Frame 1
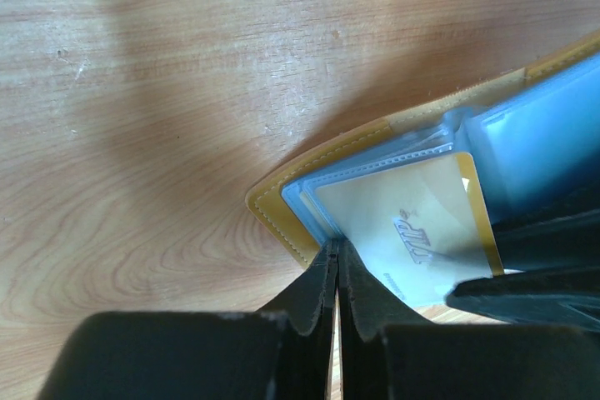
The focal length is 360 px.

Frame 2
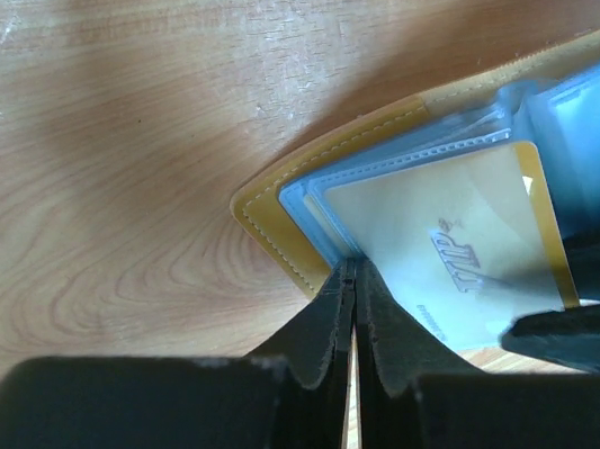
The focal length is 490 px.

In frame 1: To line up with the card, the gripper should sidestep right.
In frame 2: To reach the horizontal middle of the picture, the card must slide left.
